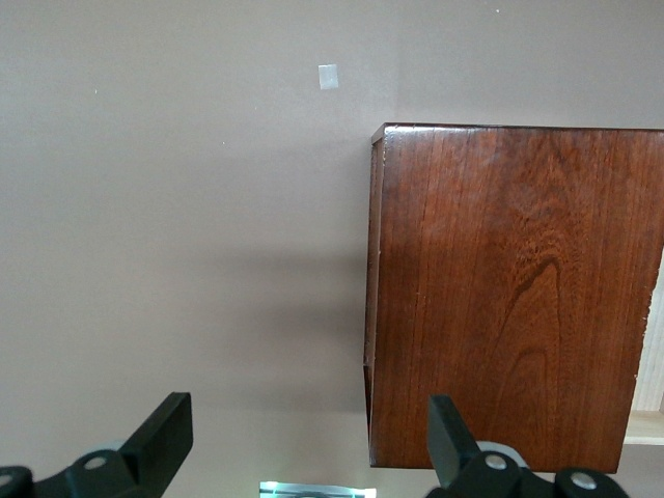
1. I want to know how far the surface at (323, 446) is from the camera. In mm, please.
Around 643 millimeters.
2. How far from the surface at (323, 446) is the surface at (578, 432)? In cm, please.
They're about 38.2 centimeters apart.
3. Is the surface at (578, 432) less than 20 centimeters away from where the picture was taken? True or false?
false
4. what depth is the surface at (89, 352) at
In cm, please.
Approximately 61.7 centimeters.
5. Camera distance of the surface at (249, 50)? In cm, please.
I'd say 52.0 centimeters.
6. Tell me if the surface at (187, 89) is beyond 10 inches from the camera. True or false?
true
